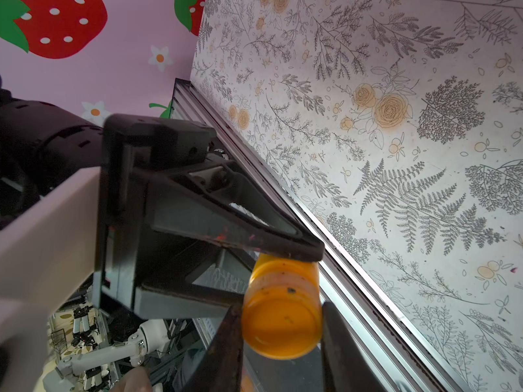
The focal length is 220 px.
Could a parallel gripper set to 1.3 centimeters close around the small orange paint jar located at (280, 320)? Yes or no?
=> No.
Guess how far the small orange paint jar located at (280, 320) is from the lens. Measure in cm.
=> About 7.8 centimeters.
